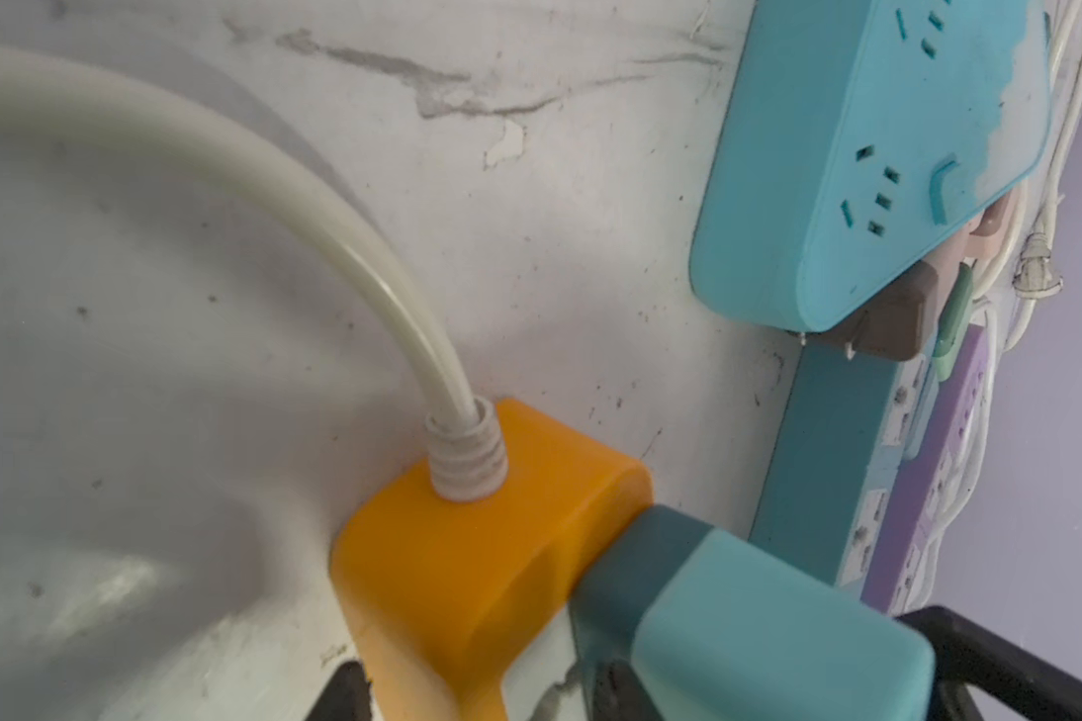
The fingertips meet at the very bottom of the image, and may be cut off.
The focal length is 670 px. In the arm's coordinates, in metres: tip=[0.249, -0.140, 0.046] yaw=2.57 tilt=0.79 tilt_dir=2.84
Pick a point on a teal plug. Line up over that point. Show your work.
Teal plug: pixel (789, 680)
Going straight down, the gripper lands at: (475, 697)
Error right in the image ≈ 0.024 m
Error up in the image ≈ 0.008 m
Image right, in the arm's axes = (cos(yaw), sin(yaw)) = (cos(2.57), sin(2.57)) = (-0.841, 0.541)
Image up, in the arm's axes = (-sin(yaw), cos(yaw)) = (-0.541, -0.841)
Move = error right × image right + error up × image up = 0.024 × (-0.841, 0.541) + 0.008 × (-0.541, -0.841) = (-0.025, 0.006) m
New position = tip + move = (0.249, -0.140) + (-0.025, 0.006) = (0.224, -0.134) m
Length of the move = √((-0.025)² + 0.006²) = 0.026 m
Lined up before the move (within 0.02 m)? 0.026 ≥ 0.02, so no
